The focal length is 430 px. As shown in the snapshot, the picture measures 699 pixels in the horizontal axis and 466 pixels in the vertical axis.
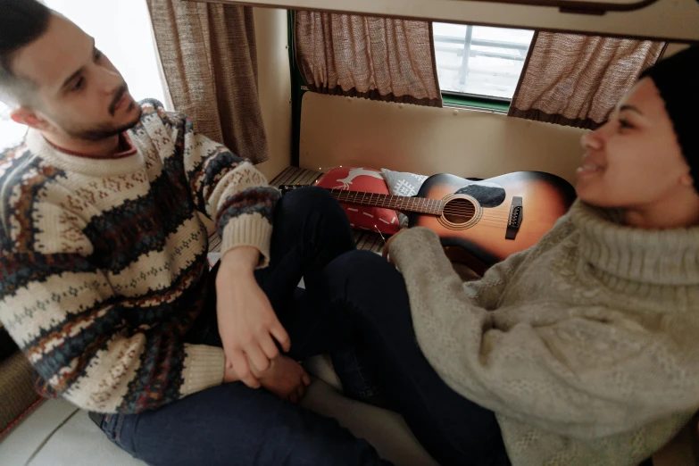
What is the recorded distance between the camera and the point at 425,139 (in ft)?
6.25

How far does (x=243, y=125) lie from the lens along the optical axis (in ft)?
5.26

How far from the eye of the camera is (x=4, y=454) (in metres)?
0.79

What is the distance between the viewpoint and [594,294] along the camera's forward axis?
0.67m

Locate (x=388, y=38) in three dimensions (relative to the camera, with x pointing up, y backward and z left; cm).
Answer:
(80, -176, -16)

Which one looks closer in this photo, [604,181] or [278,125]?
[604,181]

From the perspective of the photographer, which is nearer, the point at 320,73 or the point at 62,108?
the point at 62,108

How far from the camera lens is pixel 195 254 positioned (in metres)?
0.88

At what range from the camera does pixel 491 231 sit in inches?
58.1

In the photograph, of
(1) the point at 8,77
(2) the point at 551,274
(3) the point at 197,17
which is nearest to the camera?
(1) the point at 8,77

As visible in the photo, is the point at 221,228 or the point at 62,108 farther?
the point at 221,228

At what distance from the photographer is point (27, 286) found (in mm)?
598

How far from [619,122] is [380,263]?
0.44 m

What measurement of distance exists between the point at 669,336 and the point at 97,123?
92cm

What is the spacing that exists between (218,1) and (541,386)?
2.92ft

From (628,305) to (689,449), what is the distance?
10.6 inches

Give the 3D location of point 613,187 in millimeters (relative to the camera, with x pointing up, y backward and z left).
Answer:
(70, -659, -409)

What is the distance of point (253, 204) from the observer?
2.74 ft

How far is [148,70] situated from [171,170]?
61 cm

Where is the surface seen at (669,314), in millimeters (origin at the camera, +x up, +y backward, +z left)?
(-117, -610, -459)

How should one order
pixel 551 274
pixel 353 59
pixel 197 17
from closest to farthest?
pixel 551 274
pixel 197 17
pixel 353 59

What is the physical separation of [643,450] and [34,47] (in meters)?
1.09

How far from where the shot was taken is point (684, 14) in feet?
2.07
